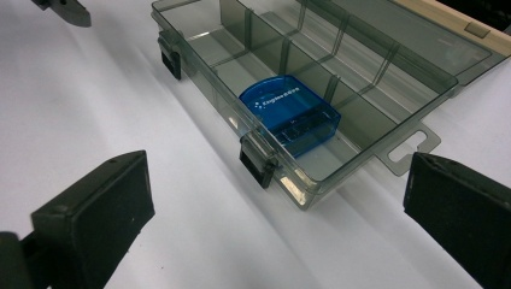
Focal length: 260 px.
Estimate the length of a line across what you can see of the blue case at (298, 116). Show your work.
Actual size ≈ 6.3 cm
Opposite edges: (262, 80), (323, 142)
Size in pixels = √((323 − 262)² + (142 − 80)²) = 87 px
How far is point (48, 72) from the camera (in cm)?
22.0
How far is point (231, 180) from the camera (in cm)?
16.9
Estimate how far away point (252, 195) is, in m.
0.163
